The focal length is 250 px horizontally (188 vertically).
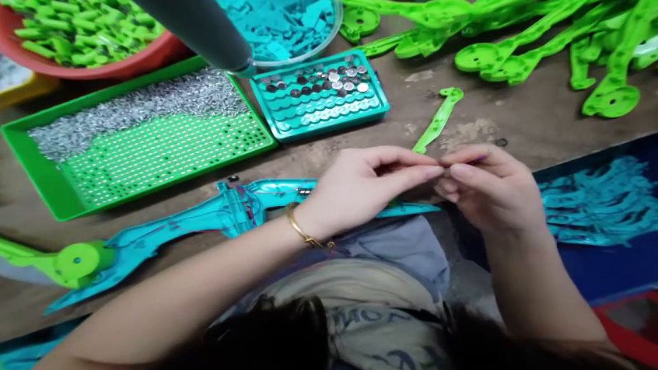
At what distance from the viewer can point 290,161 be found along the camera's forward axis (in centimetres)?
30.2

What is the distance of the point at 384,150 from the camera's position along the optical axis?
18.4 cm

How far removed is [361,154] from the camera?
181 millimetres

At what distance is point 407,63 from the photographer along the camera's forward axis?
0.916 feet

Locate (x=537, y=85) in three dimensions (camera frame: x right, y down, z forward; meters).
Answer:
(0.259, -0.162, 0.273)

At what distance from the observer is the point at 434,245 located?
412mm

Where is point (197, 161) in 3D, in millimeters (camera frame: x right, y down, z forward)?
(-152, -37, 299)

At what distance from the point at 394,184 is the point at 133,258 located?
318 millimetres

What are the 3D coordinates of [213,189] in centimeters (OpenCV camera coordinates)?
(-13.8, 0.6, 31.3)

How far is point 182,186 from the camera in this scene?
0.314 meters

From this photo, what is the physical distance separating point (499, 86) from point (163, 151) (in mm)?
416

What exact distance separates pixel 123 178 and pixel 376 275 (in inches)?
13.96

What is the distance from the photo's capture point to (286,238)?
7.47 inches

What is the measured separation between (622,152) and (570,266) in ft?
1.516

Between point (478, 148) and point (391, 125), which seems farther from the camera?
point (391, 125)

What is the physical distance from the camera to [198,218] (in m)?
0.303

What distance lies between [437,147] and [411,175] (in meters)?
0.132

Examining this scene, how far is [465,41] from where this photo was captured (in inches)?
10.79

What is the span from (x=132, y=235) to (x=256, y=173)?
16.7 centimetres
